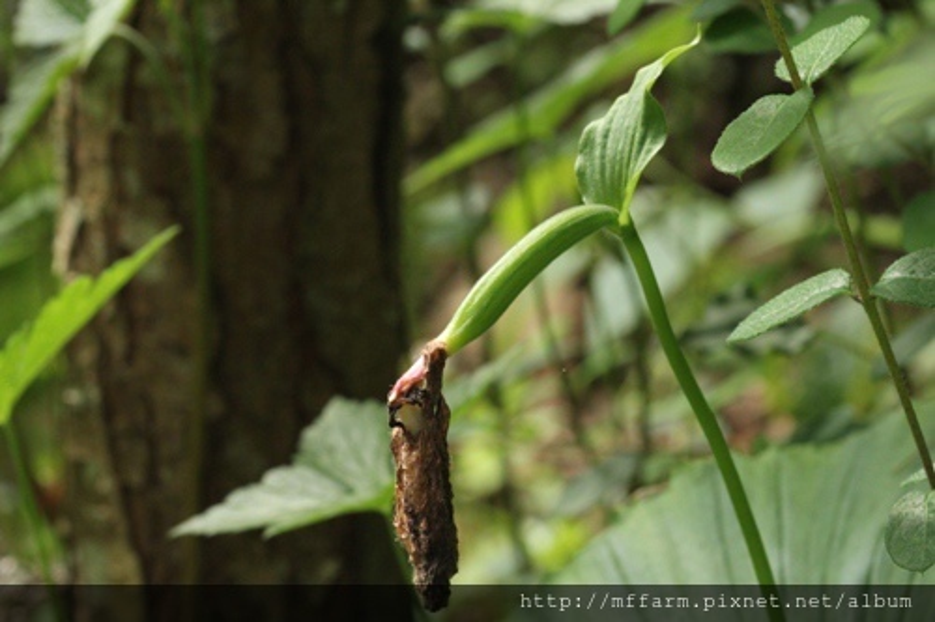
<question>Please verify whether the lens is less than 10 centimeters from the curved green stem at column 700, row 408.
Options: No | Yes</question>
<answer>No</answer>
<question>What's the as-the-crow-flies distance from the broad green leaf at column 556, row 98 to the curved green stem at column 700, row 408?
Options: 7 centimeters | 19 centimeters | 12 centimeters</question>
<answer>19 centimeters</answer>
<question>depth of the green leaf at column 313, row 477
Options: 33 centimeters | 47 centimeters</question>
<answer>33 centimeters</answer>
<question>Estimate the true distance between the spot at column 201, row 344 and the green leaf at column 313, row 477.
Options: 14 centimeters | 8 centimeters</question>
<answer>8 centimeters</answer>
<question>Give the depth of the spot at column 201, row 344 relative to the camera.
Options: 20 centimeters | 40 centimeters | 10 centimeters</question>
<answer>40 centimeters</answer>
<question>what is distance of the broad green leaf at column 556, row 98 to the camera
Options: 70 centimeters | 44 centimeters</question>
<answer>44 centimeters</answer>
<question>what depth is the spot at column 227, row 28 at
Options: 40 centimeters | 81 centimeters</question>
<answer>40 centimeters</answer>
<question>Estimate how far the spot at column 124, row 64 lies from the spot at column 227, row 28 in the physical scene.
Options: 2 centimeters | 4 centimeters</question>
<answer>2 centimeters</answer>
